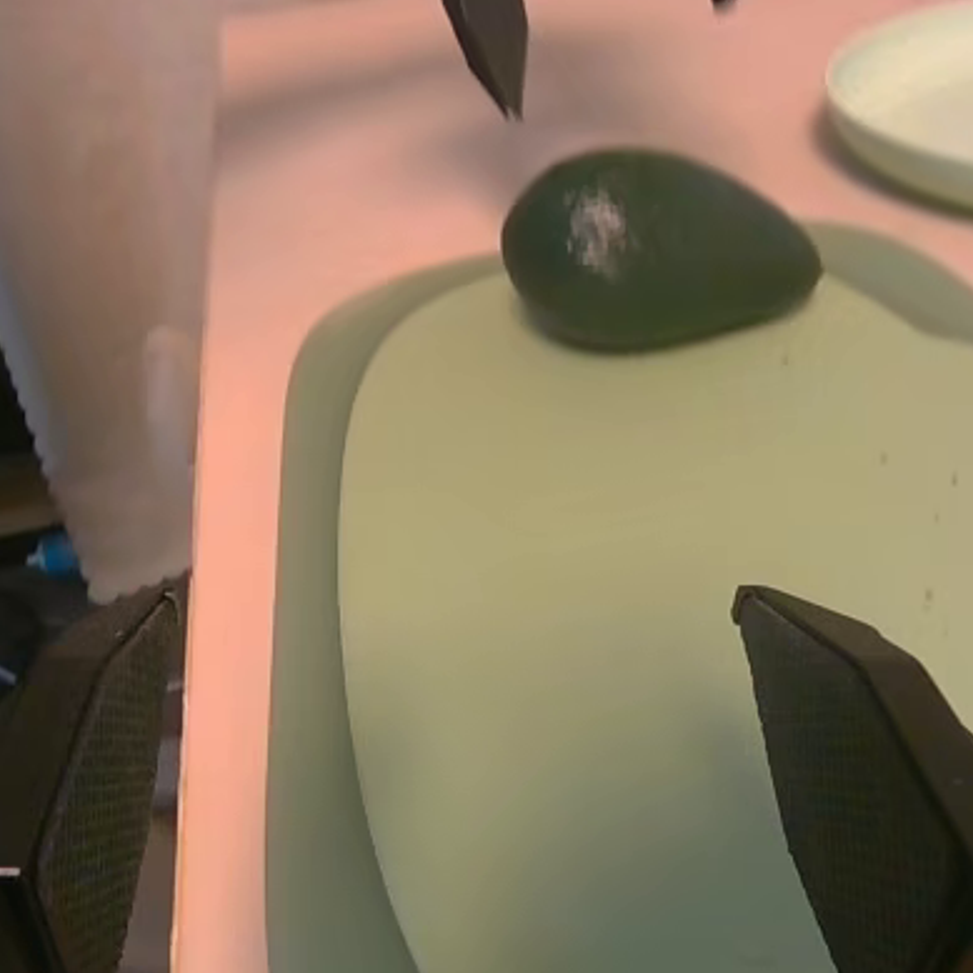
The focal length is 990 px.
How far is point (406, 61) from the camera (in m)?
0.525
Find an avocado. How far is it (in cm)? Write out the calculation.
Pixel: (634, 251)
Edge pixels: (504, 250), (816, 250)
Apparent size = 816 - 504 = 312 px
Physical size: about 9.5 cm
Distance from the camera = focal length * physical size / apparent size = 990 * 9.5 / 312 = 30.1 cm
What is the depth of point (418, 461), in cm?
28.3
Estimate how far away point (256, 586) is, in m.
0.260
